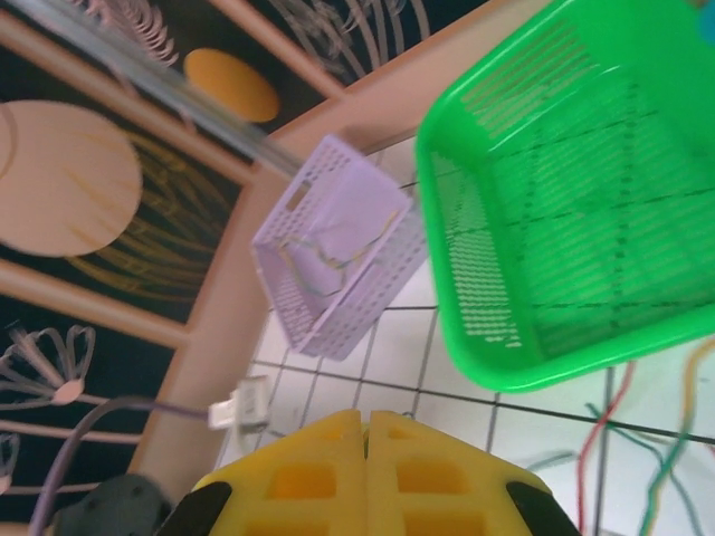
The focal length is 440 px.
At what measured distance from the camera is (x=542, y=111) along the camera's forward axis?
20.61 inches

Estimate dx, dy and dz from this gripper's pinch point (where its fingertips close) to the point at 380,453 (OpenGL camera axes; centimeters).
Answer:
(0.2, 0.5, 2.2)

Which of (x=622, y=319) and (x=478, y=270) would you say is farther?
(x=478, y=270)

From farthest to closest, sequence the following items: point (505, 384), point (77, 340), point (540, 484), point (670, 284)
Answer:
point (77, 340) > point (670, 284) > point (505, 384) > point (540, 484)

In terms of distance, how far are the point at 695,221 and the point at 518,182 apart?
19.0 cm

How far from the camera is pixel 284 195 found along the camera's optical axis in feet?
2.61

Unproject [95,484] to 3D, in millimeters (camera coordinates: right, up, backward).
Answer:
(-424, -342, -707)

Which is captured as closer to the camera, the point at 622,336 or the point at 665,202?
the point at 622,336

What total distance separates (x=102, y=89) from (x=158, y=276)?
0.33 meters

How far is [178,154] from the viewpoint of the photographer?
831 millimetres

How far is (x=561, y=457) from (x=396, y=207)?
413 mm

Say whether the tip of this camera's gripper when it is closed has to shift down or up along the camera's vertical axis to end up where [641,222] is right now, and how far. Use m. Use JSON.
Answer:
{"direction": "up", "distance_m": 0.079}

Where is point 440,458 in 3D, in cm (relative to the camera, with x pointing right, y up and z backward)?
(1.3, -3.0, -7.0)

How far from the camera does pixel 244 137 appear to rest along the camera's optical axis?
90.0 cm

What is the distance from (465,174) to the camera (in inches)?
21.21

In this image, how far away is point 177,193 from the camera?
0.82 metres

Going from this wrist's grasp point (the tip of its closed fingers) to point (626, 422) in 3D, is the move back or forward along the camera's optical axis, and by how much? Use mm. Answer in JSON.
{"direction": "forward", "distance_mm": 245}

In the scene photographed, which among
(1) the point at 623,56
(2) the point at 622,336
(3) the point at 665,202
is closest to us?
(2) the point at 622,336

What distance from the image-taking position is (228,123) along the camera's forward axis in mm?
876

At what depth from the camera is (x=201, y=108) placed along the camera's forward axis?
84.3cm

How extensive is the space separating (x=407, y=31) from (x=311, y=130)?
312 millimetres

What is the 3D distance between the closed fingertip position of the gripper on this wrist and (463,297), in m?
0.32

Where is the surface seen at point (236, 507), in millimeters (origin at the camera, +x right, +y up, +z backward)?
(-16, -31, -58)

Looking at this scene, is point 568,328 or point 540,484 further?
point 568,328

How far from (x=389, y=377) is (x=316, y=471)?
48.3 cm

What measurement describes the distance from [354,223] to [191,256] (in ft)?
1.08

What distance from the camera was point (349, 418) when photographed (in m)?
0.09
